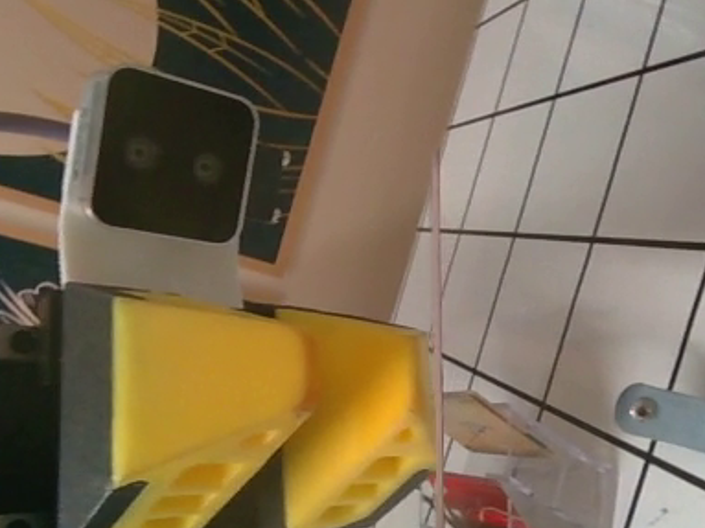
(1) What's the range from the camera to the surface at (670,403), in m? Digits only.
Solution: 0.277
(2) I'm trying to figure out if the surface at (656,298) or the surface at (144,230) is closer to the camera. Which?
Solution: surface at (144,230)
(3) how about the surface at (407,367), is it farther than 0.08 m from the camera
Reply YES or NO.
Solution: YES
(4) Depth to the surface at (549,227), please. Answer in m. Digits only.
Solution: 0.465
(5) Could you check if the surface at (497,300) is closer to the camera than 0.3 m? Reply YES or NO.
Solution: NO
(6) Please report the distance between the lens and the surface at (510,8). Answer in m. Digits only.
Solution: 0.640
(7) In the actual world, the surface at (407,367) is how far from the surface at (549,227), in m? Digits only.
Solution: 0.347
